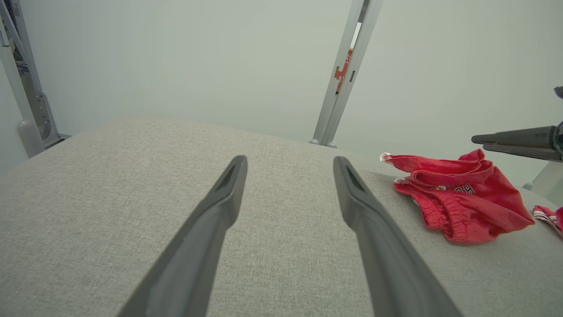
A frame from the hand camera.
Is the distance from the camera to the garment at (x=462, y=198) smaller than the distance from the camera to the metal post at (x=343, y=75)? (Y/N) -> Y
What's the z-distance of pixel (x=290, y=112) from the camera? -> 751 mm from the camera.
Need to know the nearer one: pixel (x=316, y=140) or pixel (x=139, y=276). -> Pixel (x=139, y=276), I think.
Distance to pixel (x=367, y=53) exceeds distance to pixel (x=82, y=285) by how much? -> by 492 mm
How far away does pixel (x=360, y=229) sit from the point where this was shot? -> Roughly 74 mm.
Pixel (x=333, y=292) is how far from the camera? -> About 196 mm from the camera.
need distance the metal post at (x=343, y=75) to pixel (x=139, y=276) -> Best guess: 698 mm.
